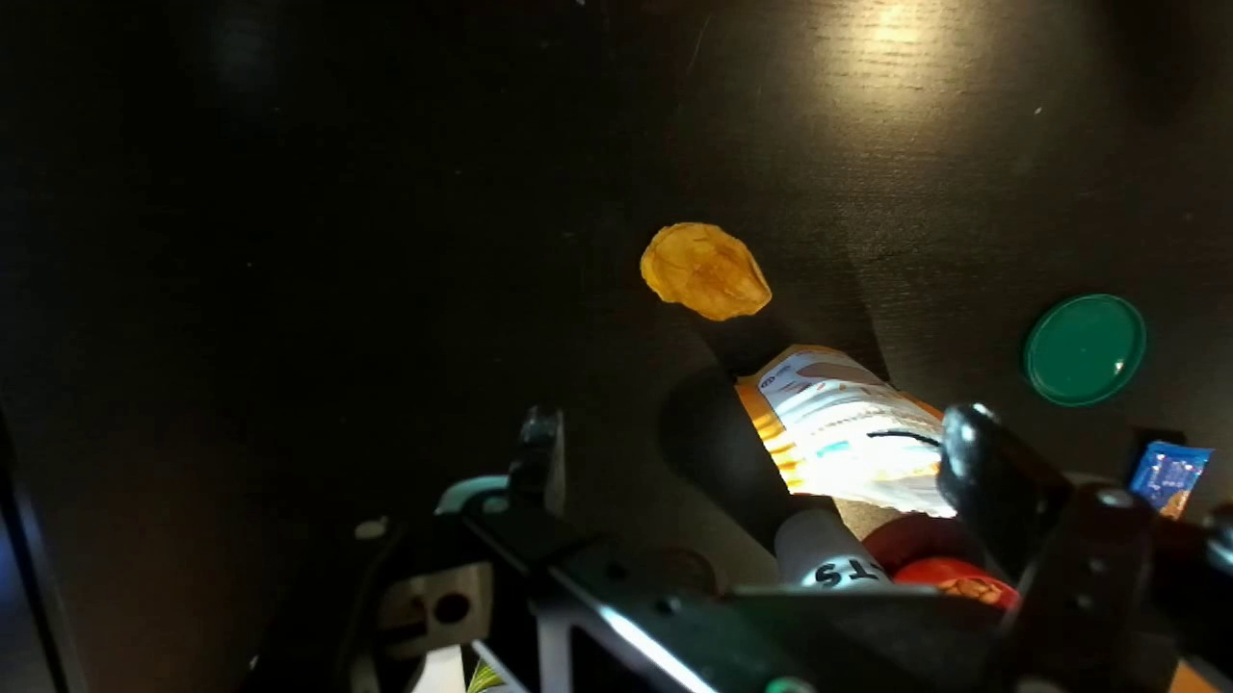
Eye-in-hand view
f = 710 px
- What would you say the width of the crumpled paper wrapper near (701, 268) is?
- ~5.6 centimeters
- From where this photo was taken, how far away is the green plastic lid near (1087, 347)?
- ~52.8 centimeters
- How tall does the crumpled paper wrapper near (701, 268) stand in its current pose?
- ~1.8 centimeters
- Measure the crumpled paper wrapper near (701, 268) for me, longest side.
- ~9.2 centimeters
